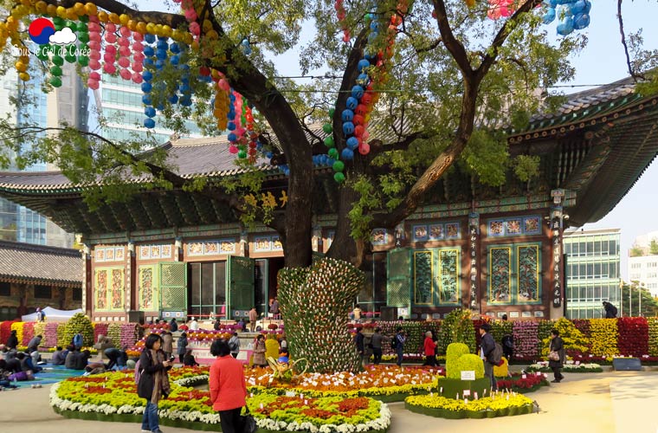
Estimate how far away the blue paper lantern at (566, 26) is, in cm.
1153.9
